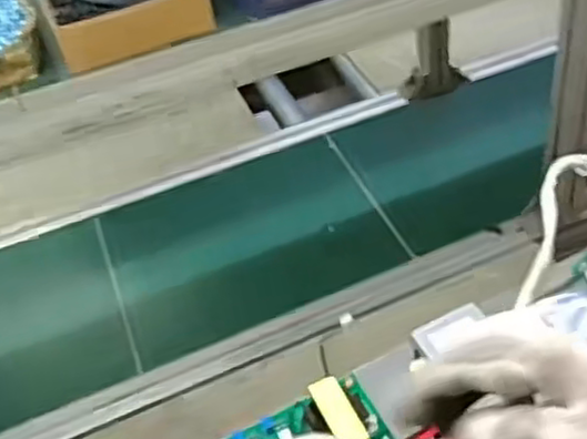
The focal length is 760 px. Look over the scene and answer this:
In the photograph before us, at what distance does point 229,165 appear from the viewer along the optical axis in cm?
120.1

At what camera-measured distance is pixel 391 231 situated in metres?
1.042

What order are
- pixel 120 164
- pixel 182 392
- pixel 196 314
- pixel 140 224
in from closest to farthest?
pixel 182 392, pixel 196 314, pixel 140 224, pixel 120 164

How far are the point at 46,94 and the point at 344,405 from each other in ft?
1.280

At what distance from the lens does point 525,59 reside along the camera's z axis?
1248 millimetres

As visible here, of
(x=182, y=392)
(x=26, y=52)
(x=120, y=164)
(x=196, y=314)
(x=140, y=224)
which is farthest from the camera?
(x=120, y=164)

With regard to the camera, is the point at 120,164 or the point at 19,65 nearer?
the point at 19,65

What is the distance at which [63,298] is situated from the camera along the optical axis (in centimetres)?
120.4

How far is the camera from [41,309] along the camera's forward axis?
119.3 cm

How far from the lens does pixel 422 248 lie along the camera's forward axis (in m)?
1.006

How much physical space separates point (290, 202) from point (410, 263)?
8.81 inches

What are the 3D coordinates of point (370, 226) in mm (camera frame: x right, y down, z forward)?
(108, 9, 1059)

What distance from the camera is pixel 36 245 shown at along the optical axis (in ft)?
4.007

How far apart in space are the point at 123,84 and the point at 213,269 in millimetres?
418

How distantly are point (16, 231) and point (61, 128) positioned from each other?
23.70 inches

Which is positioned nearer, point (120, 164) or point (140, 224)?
point (140, 224)

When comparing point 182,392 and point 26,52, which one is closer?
point 26,52

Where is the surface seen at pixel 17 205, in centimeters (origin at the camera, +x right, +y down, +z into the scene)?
(-42.8, -2.5, 123.4)

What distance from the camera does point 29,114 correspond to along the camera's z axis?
2.177 feet

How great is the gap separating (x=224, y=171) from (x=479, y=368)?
898 millimetres

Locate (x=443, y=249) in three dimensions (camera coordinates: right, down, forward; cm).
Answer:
(19.8, 3.9, 99.5)

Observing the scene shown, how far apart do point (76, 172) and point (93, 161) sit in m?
0.033

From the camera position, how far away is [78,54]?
64.7cm
